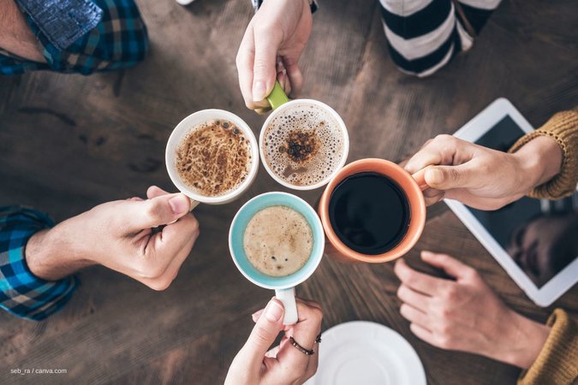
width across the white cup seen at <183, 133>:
9 centimetres
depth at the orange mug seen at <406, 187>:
47 centimetres
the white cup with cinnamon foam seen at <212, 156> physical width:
9 centimetres
